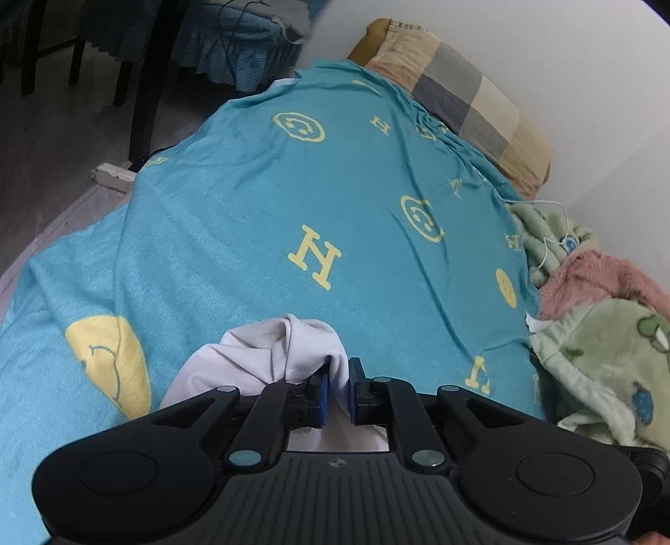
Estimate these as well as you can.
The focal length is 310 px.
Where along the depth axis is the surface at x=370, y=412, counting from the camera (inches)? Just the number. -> 4.0
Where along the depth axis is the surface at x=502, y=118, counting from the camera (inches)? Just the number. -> 29.9
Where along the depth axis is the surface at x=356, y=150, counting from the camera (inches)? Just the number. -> 15.7
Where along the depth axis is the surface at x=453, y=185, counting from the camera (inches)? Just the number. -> 20.6
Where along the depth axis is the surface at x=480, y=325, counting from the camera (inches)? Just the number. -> 13.5
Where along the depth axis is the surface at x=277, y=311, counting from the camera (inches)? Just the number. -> 8.4
